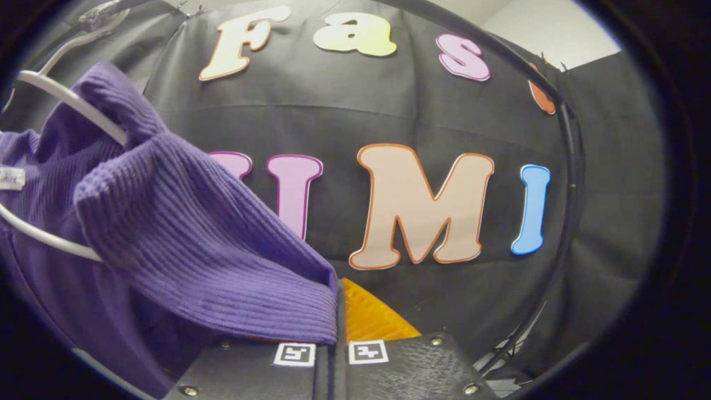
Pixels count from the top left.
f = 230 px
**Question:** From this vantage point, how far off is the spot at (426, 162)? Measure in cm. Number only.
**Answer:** 47.6

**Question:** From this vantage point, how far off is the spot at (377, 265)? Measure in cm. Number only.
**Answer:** 47.7

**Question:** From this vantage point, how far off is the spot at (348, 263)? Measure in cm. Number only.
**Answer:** 47.3

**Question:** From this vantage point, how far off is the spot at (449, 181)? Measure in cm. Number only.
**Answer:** 47.8

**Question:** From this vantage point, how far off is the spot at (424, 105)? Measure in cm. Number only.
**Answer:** 48.7

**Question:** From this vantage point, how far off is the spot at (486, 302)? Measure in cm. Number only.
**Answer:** 51.3

